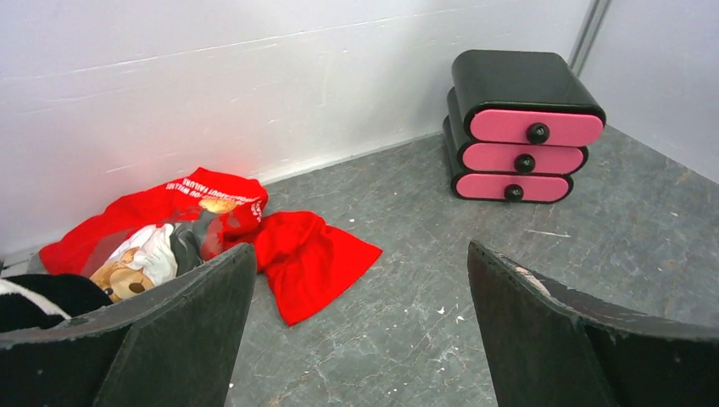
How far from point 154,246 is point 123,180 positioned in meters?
0.20

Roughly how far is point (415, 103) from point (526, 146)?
267 millimetres

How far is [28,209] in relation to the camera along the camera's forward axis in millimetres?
535

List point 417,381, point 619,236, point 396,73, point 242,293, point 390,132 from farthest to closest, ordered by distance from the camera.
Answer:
point 390,132 > point 396,73 > point 619,236 > point 417,381 > point 242,293

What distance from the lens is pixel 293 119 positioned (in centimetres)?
64.0

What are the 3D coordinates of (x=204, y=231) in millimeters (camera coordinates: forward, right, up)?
(440, -193, -32)

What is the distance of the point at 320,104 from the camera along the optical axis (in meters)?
0.65

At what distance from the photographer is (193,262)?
45.5 cm

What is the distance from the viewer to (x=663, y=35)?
0.70 metres

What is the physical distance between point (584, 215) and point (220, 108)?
61.2 cm

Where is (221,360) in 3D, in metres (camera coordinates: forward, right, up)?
(0.112, -0.044, -0.048)

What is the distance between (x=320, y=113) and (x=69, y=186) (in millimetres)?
404

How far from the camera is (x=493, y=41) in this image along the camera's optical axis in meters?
0.73

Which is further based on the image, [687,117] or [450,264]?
[687,117]

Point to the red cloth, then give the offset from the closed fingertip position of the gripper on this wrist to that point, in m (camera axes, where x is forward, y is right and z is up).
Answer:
(360, 249), offset (0.396, -0.005, -0.048)

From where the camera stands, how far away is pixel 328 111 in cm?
66.1

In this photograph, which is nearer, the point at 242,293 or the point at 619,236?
the point at 242,293

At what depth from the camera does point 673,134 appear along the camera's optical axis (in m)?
0.73
